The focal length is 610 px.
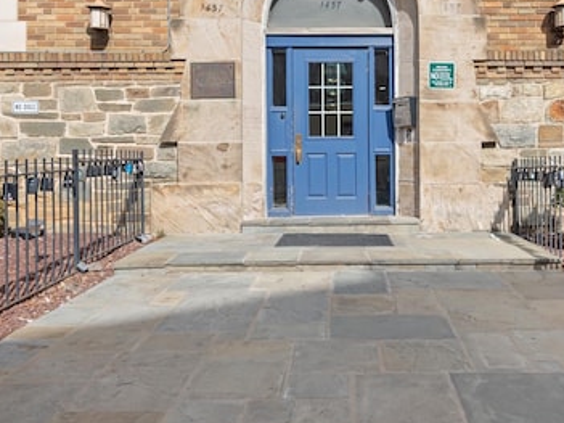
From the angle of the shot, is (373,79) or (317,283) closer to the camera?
(317,283)

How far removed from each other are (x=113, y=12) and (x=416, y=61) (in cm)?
413

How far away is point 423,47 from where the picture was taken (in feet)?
25.8

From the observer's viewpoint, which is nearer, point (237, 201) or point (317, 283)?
point (317, 283)

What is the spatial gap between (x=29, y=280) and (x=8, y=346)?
181 cm

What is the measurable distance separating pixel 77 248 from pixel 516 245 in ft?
15.6

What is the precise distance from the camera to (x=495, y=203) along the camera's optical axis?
794cm

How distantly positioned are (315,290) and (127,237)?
335cm

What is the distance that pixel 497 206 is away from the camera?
7948mm

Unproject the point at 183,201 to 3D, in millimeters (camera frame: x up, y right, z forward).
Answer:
(144, -1285, 8320)

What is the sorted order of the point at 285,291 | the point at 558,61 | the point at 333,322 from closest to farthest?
1. the point at 333,322
2. the point at 285,291
3. the point at 558,61

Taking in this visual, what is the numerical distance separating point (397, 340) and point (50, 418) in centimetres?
207

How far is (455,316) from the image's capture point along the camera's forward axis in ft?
14.8

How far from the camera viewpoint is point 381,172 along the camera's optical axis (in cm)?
840

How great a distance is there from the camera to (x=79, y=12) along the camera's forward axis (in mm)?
8280

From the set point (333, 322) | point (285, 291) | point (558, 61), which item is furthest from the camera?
point (558, 61)

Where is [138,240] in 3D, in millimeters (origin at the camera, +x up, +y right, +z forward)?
(-345, -1764, 7906)

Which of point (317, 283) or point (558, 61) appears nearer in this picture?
point (317, 283)

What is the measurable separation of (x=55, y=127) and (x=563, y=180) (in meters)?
6.52

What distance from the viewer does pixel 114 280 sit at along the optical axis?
6.03m

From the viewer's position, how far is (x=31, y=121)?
8.46 metres

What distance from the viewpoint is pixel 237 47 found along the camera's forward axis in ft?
26.6

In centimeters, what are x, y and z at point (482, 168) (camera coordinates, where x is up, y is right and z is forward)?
(59, 273, 800)
